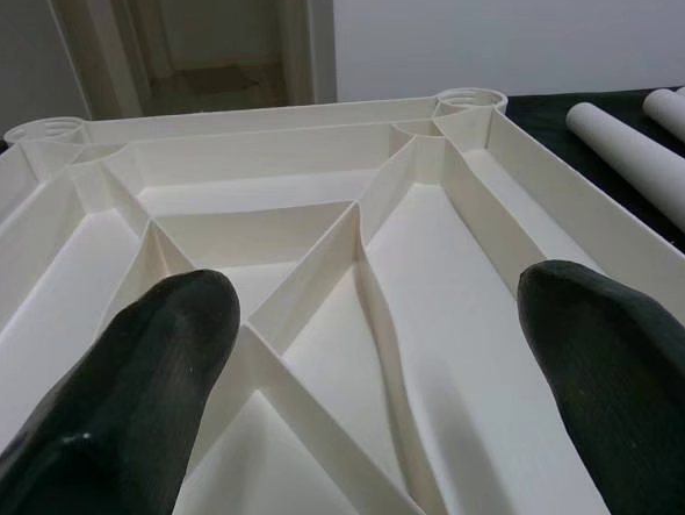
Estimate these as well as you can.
1. What's the z-distance of point (143, 124) from the camera? Round it.
Roughly 28 centimetres.
2. does point (187, 258) sit closer to the lens than point (606, 57) does
(Y/N)
Y
3. Distance of point (425, 329) from the lens? Round it.
Depth: 17 centimetres.
4. camera to point (165, 510) distance pls
Round it.
I'd estimate 7 centimetres.
